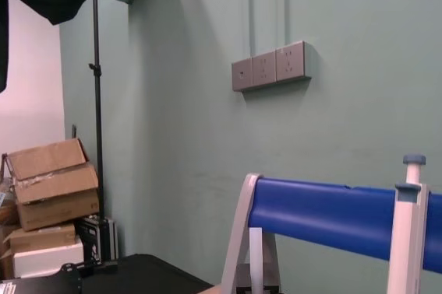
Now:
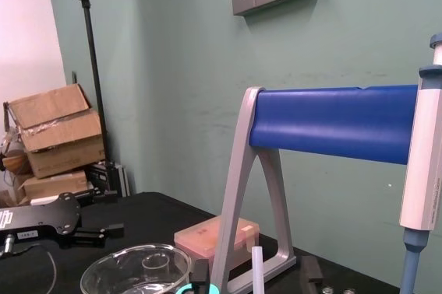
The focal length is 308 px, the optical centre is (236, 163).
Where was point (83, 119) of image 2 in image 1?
[78, 172]
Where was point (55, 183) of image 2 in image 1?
[43, 237]
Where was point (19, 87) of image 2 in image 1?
[18, 137]
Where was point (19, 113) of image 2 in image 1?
[16, 164]
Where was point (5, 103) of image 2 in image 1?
[4, 155]
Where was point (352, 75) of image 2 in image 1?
[340, 153]
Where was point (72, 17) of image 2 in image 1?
[79, 76]
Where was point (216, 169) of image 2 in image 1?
[209, 231]
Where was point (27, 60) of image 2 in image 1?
[30, 112]
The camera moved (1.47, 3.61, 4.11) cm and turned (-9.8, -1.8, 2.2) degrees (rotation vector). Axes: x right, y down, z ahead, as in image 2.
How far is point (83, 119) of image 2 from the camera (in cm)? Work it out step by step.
Match in image 1: (78, 172)
Lens distortion: small
Corrected for the turn = (78, 172) rotated by (9.8, 1.8, -2.2) degrees = (88, 125)
Parallax in y = 125 − 119 = 6 px, too small to triangulate
Depth by eye ≈ 174.1 cm
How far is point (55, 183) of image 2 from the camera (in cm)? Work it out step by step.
Match in image 1: (43, 237)
Lens distortion: small
Corrected for the turn = (43, 237) rotated by (9.8, 1.8, -2.2) degrees = (63, 189)
Parallax in x = 63 − 55 = 8 px, too small to triangulate
Depth by eye ≈ 164.3 cm
